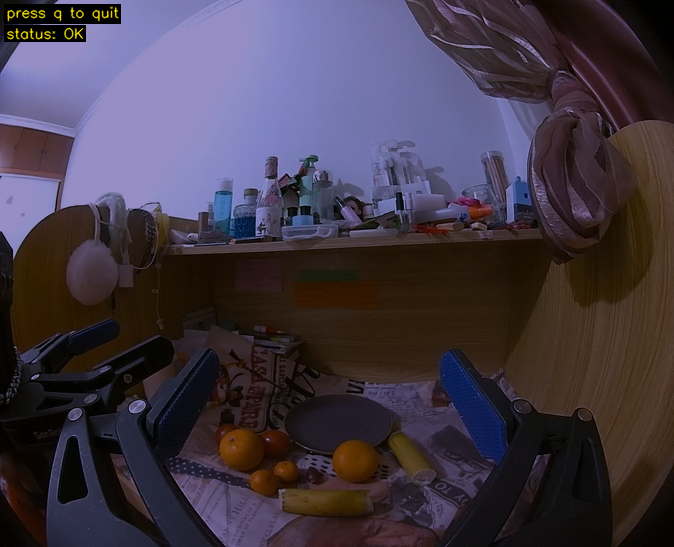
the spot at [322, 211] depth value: 19.5 inches
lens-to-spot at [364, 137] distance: 22.8 inches
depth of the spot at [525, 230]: 11.6 inches
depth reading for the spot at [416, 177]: 19.8 inches
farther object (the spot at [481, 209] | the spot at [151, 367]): the spot at [481, 209]
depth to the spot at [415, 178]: 19.8 inches
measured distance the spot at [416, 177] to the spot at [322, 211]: 8.5 inches
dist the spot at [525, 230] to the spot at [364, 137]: 17.6 inches
